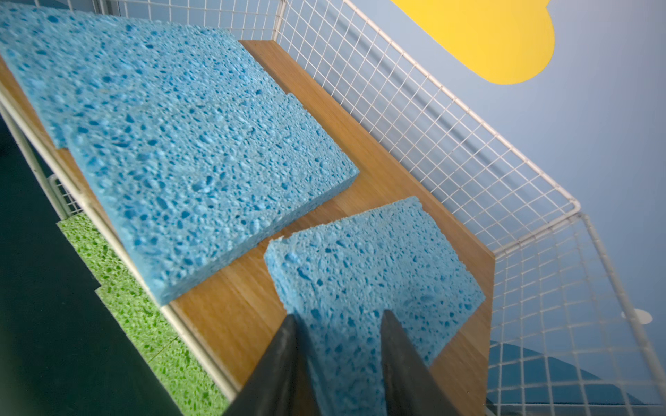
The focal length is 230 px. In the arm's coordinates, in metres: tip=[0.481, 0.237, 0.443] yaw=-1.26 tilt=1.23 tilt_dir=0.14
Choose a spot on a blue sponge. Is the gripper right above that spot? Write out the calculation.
Blue sponge: at (206, 159)
Going straight down, the gripper lands at: (331, 325)
Error right in the image ≈ -0.066 m
Error up in the image ≈ 0.060 m
Image right, in the arm's axes = (cos(yaw), sin(yaw)) = (cos(-1.26), sin(-1.26)) = (0.306, -0.952)
Image up, in the arm's axes = (-sin(yaw), cos(yaw)) = (0.952, 0.306)
Move = error right * image right + error up * image up = -0.066 * (0.306, -0.952) + 0.060 * (0.952, 0.306) = (0.037, 0.081) m
Target = tip + move = (0.481, 0.237) + (0.037, 0.081) = (0.518, 0.318) m
Length of the move = sqrt(0.037^2 + 0.081^2) = 0.089 m
Lined up (within 0.02 m)? 0.089 >= 0.02, so no
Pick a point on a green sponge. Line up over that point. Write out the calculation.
Green sponge: at (195, 393)
Going straight down, the gripper lands at: (331, 325)
Error right in the image ≈ -0.040 m
Error up in the image ≈ -0.013 m
Image right, in the arm's axes = (cos(yaw), sin(yaw)) = (cos(-1.26), sin(-1.26)) = (0.306, -0.952)
Image up, in the arm's axes = (-sin(yaw), cos(yaw)) = (0.952, 0.306)
Move = error right * image right + error up * image up = -0.040 * (0.306, -0.952) + (-0.013) * (0.952, 0.306) = (-0.025, 0.034) m
Target = tip + move = (0.481, 0.237) + (-0.025, 0.034) = (0.456, 0.271) m
Length of the move = sqrt((-0.025)^2 + 0.034^2) = 0.042 m
Lined up before the move (within 0.02 m)? 0.042 >= 0.02, so no
